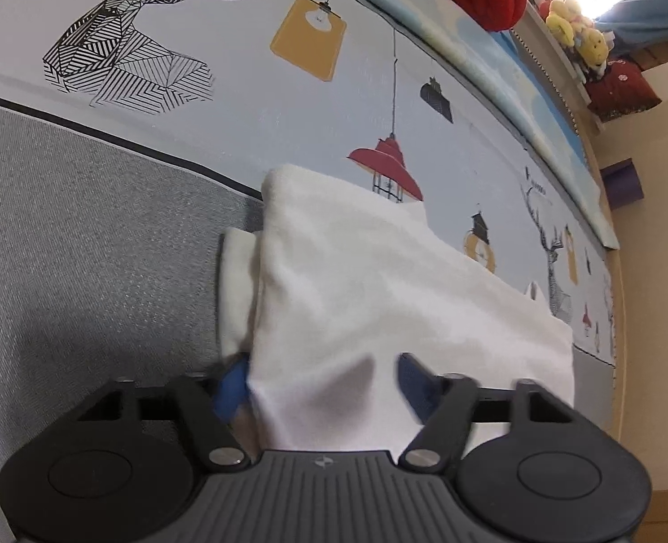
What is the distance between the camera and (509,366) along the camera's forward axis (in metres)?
0.253

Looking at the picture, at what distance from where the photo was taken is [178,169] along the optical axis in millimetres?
159

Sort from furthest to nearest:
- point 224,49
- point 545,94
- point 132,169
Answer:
point 545,94, point 224,49, point 132,169

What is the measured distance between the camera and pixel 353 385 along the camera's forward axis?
159mm

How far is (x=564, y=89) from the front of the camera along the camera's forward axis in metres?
1.013

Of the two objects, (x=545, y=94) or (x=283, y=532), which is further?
(x=545, y=94)

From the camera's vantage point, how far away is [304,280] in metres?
0.146

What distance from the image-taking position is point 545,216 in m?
0.480

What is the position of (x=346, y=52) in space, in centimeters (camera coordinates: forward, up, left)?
(26.5, 20.5, -1.2)

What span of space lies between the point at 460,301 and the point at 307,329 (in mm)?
126

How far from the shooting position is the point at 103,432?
0.057 meters

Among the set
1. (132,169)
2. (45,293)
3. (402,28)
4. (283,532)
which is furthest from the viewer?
(402,28)

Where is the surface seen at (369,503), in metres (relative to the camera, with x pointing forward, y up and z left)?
(0.047, -0.040, -0.006)

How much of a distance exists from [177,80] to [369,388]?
21.2cm

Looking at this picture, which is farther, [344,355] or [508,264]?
[508,264]

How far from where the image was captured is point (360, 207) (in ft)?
0.537

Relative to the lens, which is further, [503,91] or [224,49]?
[503,91]

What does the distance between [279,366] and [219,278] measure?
56 millimetres

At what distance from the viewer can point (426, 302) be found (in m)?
0.198

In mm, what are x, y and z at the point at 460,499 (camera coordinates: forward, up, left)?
(49, -42, -24)

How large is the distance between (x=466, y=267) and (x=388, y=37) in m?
0.288

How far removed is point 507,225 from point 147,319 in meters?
0.392

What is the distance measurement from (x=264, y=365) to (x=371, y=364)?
0.058 meters
